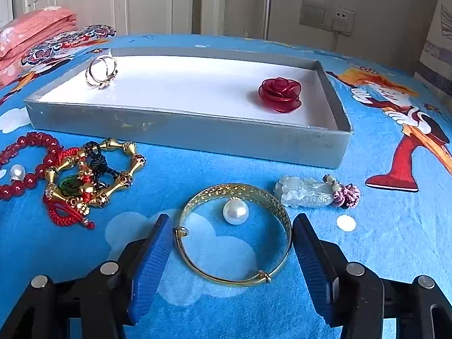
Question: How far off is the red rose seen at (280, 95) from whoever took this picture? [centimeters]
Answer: It's about 22.7 centimeters away.

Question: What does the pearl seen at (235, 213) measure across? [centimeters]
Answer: About 1.4 centimeters, judging by the image.

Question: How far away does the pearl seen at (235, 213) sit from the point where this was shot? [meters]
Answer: Roughly 0.130 meters.

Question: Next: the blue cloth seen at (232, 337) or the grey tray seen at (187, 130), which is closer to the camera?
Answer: Looks like the blue cloth.

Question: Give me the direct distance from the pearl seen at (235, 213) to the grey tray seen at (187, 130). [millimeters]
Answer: Estimated: 72 millimeters.

